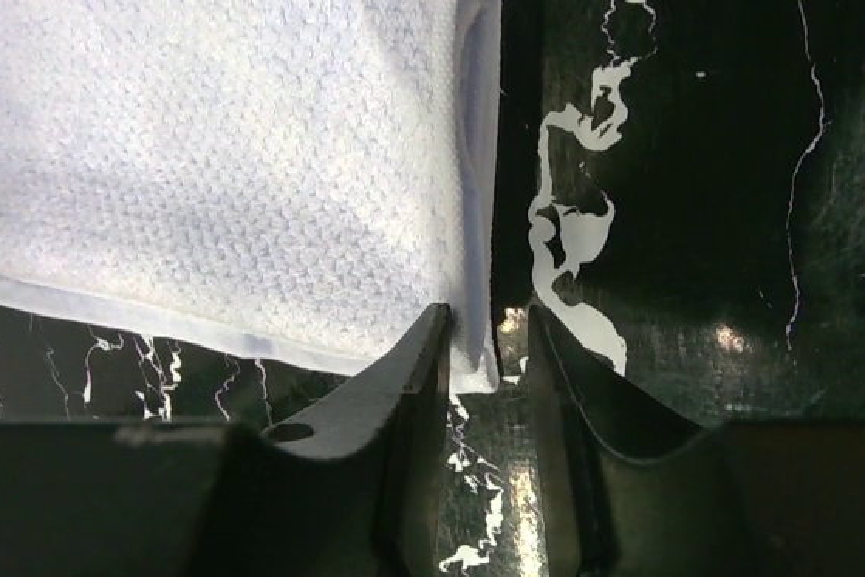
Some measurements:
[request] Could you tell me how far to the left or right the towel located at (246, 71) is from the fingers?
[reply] left: 6.0 centimeters
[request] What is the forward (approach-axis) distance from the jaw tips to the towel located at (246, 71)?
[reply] approximately 4.8 centimeters
